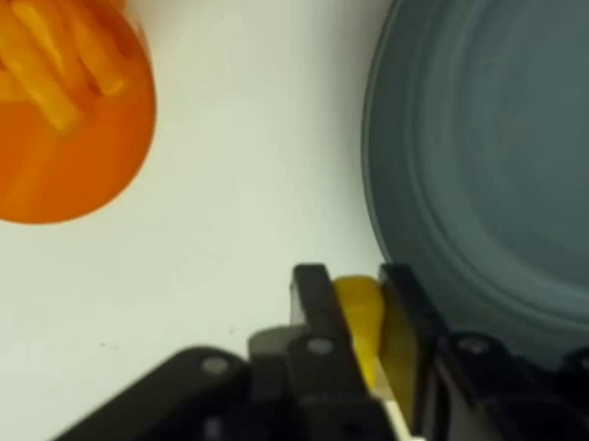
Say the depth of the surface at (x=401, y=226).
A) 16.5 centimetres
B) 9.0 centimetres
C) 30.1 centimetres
C

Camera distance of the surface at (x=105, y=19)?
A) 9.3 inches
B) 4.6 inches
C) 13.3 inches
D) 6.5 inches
A

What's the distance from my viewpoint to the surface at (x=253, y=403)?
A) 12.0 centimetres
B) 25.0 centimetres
A

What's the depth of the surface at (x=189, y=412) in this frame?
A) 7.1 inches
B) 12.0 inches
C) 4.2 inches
C

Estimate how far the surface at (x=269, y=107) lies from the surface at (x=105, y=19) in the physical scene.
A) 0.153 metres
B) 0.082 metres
B

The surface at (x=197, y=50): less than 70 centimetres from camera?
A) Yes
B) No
A

